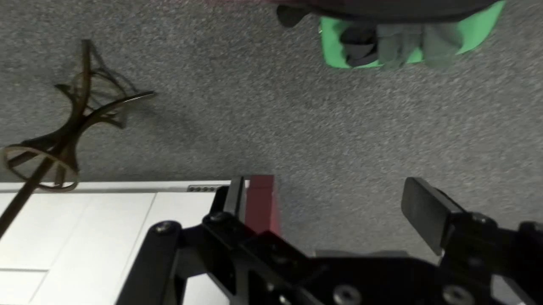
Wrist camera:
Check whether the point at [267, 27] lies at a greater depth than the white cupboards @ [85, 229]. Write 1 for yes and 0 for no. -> 0
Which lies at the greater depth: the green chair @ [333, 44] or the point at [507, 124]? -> point at [507, 124]
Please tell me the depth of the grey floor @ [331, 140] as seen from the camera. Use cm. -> 168.9
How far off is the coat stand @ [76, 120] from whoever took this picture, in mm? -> 1318
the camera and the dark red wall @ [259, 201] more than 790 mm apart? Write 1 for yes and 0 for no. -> 1
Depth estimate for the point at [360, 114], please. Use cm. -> 154.0
